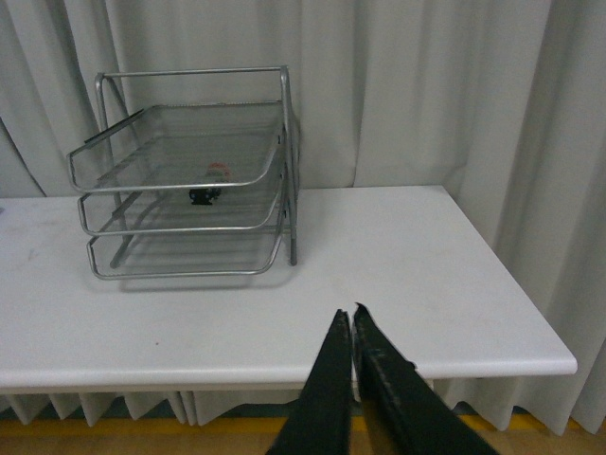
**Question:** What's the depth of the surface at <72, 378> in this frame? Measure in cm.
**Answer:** around 40.7 centimeters

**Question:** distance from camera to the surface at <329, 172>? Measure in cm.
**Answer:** around 76.3 centimeters

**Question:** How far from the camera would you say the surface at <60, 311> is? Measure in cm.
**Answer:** around 49.3 centimeters

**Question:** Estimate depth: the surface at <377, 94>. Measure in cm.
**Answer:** around 66.5 centimeters

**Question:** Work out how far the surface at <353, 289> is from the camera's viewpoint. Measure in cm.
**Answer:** around 51.4 centimeters

